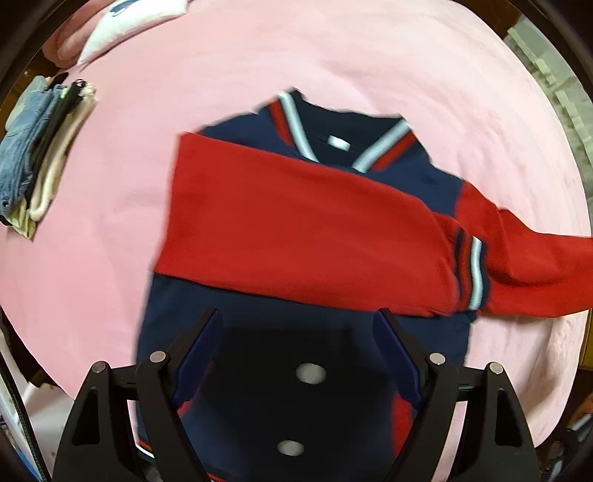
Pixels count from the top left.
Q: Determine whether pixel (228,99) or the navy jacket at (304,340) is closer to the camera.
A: The navy jacket at (304,340)
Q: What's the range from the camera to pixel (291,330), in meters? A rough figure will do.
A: Around 0.15 m
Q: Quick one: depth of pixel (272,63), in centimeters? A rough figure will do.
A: Around 23 cm
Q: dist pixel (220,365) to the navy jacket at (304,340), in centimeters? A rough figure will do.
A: Around 6 cm
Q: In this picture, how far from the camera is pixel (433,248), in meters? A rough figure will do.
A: Around 0.16 m
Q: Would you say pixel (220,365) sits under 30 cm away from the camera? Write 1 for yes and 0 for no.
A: 1
